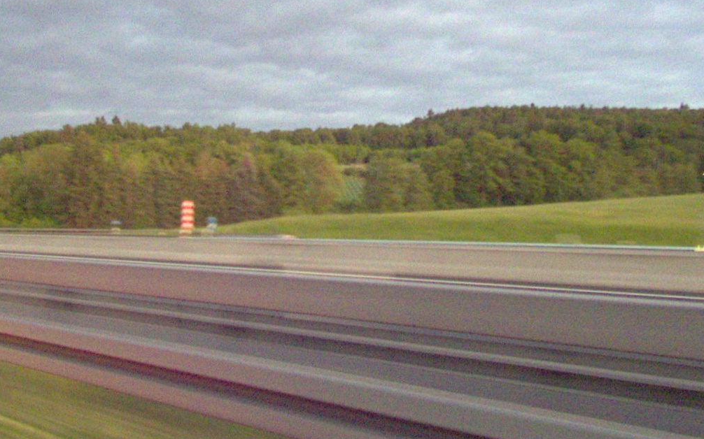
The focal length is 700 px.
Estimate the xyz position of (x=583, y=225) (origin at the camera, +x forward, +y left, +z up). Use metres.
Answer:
(62.87, -19.63, -0.43)

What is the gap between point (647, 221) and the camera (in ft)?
206

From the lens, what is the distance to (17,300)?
974 centimetres

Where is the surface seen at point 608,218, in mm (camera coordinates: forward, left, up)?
(69773, -24067, 122)

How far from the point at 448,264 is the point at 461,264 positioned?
14.7 inches

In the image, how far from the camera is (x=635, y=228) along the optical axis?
6029 cm

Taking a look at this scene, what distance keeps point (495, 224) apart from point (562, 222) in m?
5.78

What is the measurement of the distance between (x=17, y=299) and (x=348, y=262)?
13151 mm

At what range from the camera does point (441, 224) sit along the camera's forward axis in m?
69.3

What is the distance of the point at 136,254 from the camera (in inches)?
1103

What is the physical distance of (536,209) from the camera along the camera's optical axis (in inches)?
3257

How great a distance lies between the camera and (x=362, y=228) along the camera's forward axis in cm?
7239

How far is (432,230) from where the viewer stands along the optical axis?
68.2m

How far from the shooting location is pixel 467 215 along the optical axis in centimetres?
7796

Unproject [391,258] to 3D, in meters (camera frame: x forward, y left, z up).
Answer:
(21.12, -1.14, -1.14)

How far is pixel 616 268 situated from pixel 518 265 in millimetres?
2383
